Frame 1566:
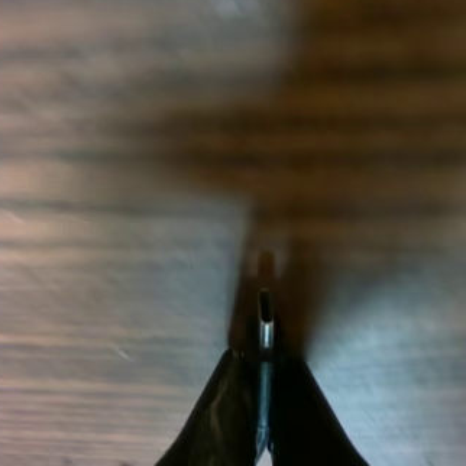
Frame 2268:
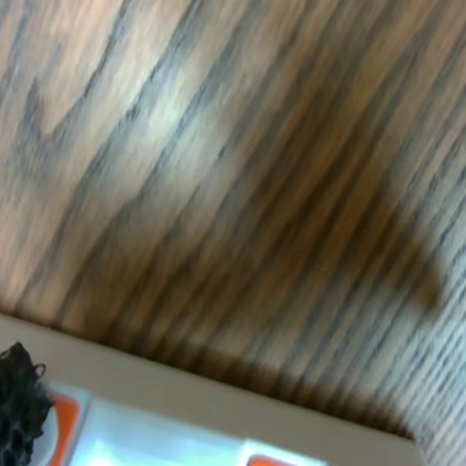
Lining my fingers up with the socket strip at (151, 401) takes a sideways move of 2.7 centimetres to the left.
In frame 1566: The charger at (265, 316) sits 1.4 centimetres from the gripper's fingertips.
